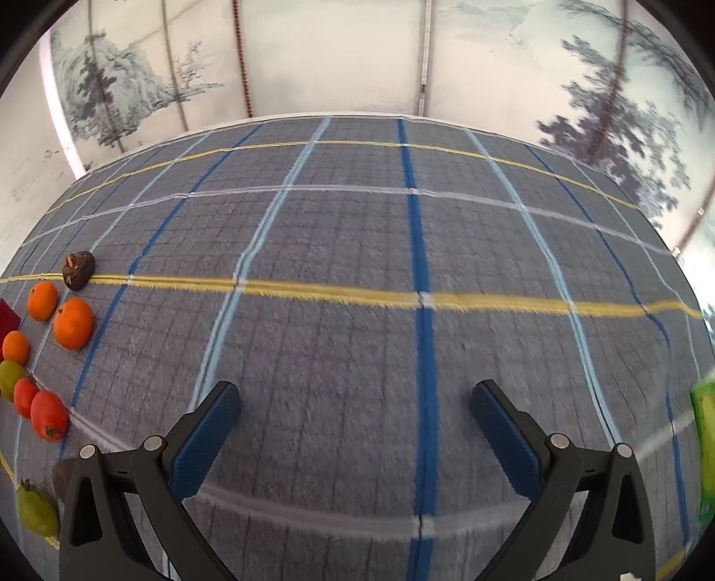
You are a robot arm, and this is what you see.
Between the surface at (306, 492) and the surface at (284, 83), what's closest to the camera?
The surface at (306, 492)
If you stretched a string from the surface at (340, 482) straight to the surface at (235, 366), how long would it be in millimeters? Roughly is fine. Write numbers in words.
Seventy millimetres
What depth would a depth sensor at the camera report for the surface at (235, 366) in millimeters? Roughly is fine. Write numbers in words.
One hundred eighteen millimetres
